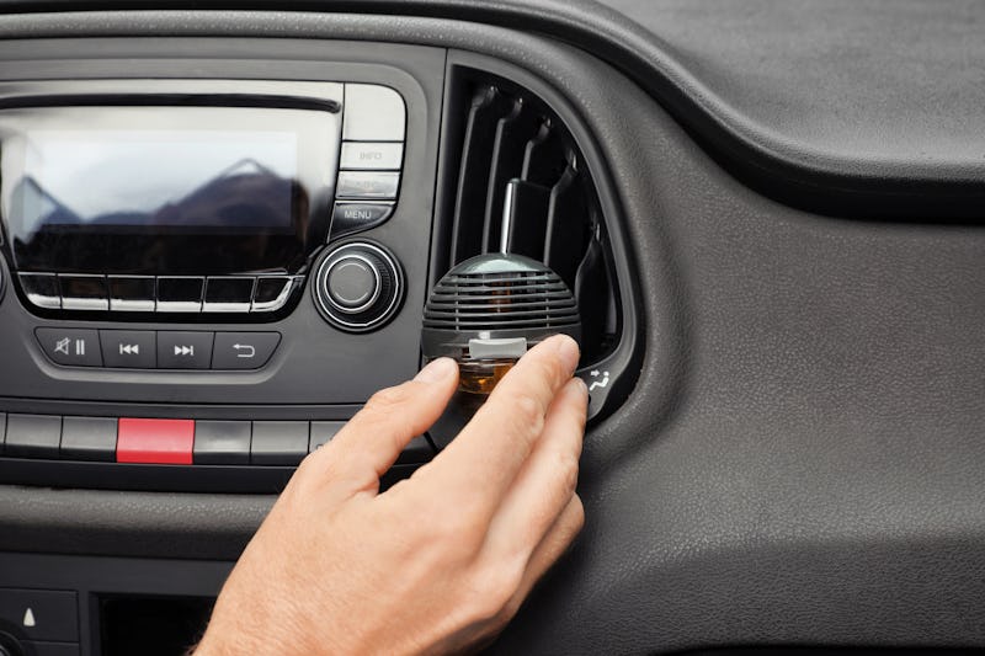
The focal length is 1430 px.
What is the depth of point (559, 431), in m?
0.480
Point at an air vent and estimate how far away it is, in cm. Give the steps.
Pixel: (522, 201)
Opposite edges: (453, 70), (603, 356)
Size in pixels = √((603 − 453)² + (356 − 70)²) = 323 px
True size ≈ 12.5 cm
Distance = focal length × true size ÷ size in pixels = 1430 × 12.5 ÷ 323 = 55.3 cm
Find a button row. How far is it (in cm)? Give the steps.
Pixel: (159, 293)
Opposite edges: (24, 291), (289, 293)
Size in pixels = √((289 − 24)² + (293 − 291)²) = 265 px
True size ≈ 10.0 cm
Distance = focal length × true size ÷ size in pixels = 1430 × 10.0 ÷ 265 = 54.0 cm
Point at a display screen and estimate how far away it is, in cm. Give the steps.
Pixel: (156, 180)
Opposite edges: (21, 180), (294, 177)
Size in pixels = √((294 − 21)² + (180 − 177)²) = 273 px
True size ≈ 10.3 cm
Distance = focal length × true size ÷ size in pixels = 1430 × 10.3 ÷ 273 = 54.0 cm
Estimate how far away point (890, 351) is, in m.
0.511
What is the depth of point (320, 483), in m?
0.458
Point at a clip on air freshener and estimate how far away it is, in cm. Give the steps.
Pixel: (493, 324)
Opposite edges: (434, 437), (542, 265)
Size in pixels = √((542 − 434)² + (437 − 265)²) = 203 px
True size ≈ 7.0 cm
Distance = focal length × true size ÷ size in pixels = 1430 × 7.0 ÷ 203 = 49.3 cm
